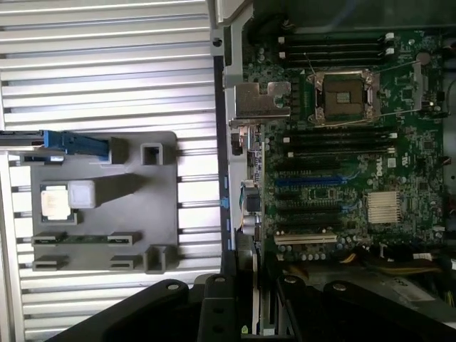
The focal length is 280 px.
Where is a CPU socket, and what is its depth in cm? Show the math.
Pixel: (345, 92)
Opposite edges: (315, 98), (376, 96)
Size in pixels = √((376 − 315)² + (98 − 96)²) = 61 px
Physical size ≈ 8.3 cm
Distance = focal length × physical size ÷ size in pixels = 280 × 8.3 ÷ 61 = 38.1 cm
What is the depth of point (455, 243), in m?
0.400
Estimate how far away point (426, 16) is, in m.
0.355
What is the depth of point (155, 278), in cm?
42.3
